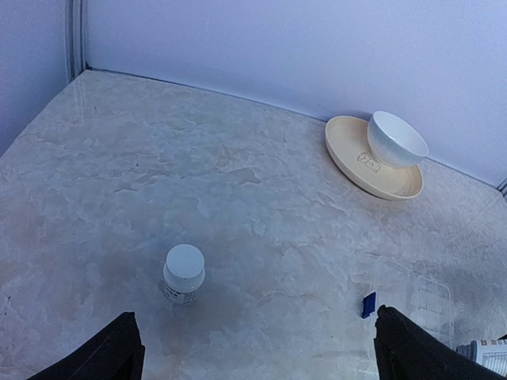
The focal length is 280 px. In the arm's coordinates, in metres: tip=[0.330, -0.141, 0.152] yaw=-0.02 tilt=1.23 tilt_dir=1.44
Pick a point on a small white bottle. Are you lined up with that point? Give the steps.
Small white bottle: at (184, 267)
Going straight down, the gripper lands at: (204, 368)
Offset right in the image ≈ -0.027 m
Offset up in the image ≈ 0.064 m
Image right, in the arm's axes = (cos(yaw), sin(yaw)) = (cos(-0.02), sin(-0.02)) = (1.000, -0.020)
Image up, in the arm's axes = (-sin(yaw), cos(yaw)) = (0.020, 1.000)
Move = offset right × image right + offset up × image up = -0.027 × (1.000, -0.020) + 0.064 × (0.020, 1.000) = (-0.026, 0.065) m
Target = tip + move = (0.330, -0.141) + (-0.026, 0.065) = (0.304, -0.076) m
Distance to move = √((-0.026)² + 0.065²) = 0.070 m
Lined up (within 0.02 m)? 0.070 ≥ 0.02, so no
